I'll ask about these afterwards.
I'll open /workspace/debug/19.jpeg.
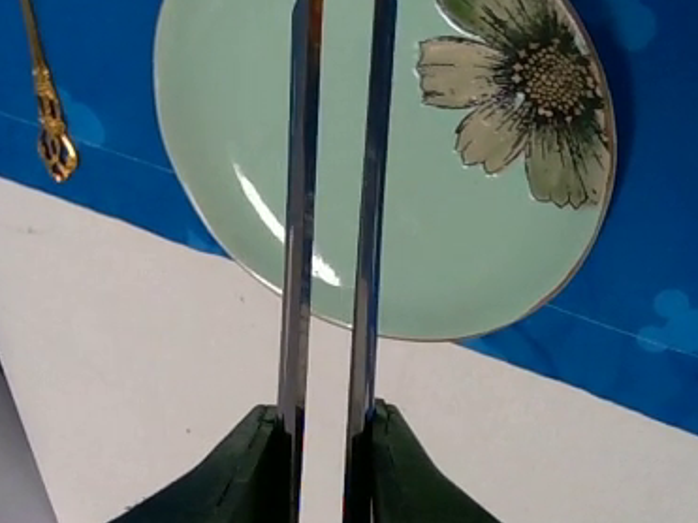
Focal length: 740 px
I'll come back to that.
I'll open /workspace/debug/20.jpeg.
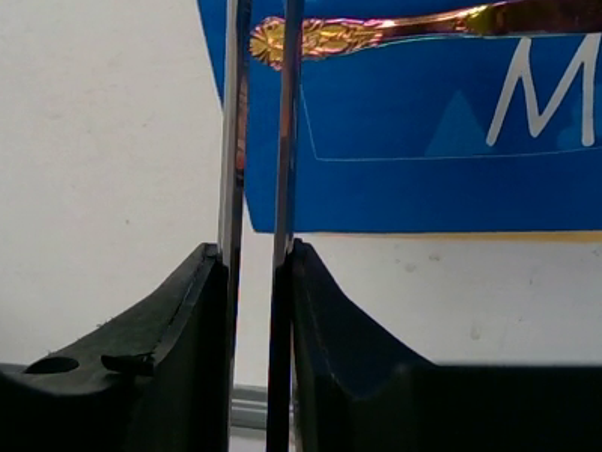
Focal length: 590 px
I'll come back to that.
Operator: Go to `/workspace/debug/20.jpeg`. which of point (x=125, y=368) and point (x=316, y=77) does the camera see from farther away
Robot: Point (x=316, y=77)
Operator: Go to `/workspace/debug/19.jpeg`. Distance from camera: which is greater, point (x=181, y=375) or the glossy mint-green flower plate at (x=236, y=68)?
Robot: Point (x=181, y=375)
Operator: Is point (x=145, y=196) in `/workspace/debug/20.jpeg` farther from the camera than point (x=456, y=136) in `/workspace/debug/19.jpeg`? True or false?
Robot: True
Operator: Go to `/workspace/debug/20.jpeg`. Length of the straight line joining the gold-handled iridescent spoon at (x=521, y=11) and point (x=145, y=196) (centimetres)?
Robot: Around 23.1 centimeters
